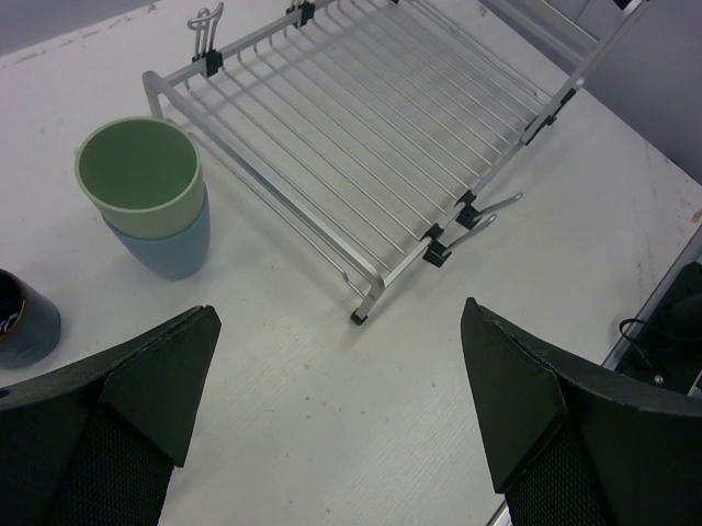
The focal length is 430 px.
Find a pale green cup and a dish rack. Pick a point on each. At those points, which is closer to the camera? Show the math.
Pale green cup: pixel (137, 164), depth ~ 33.0 cm
Dish rack: pixel (364, 115), depth ~ 54.3 cm
Comparison: 33.0 < 54.3
Answer: pale green cup
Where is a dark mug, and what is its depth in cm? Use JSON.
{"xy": [30, 320], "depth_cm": 31.5}
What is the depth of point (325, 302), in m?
0.432
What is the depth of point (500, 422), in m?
0.111
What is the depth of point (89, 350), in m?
0.371
